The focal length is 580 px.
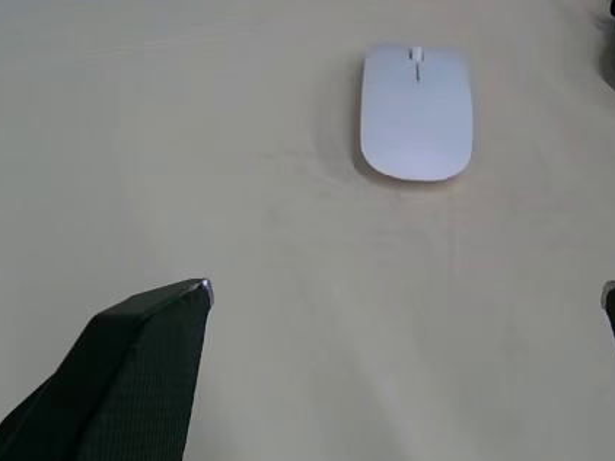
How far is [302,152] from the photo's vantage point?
0.903 ft

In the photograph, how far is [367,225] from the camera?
243mm

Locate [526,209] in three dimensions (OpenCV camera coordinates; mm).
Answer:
(98, -10, 249)

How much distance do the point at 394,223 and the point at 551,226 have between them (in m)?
0.07

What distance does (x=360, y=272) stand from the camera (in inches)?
8.85

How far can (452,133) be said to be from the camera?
27.4 centimetres

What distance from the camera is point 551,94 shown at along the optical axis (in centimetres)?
31.0

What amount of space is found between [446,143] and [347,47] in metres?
0.10

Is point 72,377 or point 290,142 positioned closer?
point 72,377

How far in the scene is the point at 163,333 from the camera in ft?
0.26

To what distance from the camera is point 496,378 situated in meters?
0.19

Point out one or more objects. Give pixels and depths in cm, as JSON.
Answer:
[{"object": "mouse", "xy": [416, 113], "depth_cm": 28.3}]

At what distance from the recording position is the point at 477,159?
10.75 inches

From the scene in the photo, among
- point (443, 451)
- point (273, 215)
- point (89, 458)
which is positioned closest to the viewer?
point (89, 458)

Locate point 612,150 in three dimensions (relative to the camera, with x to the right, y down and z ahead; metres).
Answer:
(0.153, -0.040, 0.277)

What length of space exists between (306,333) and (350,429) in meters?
0.04

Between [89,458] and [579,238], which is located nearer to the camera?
[89,458]

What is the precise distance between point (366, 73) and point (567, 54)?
13.3 centimetres
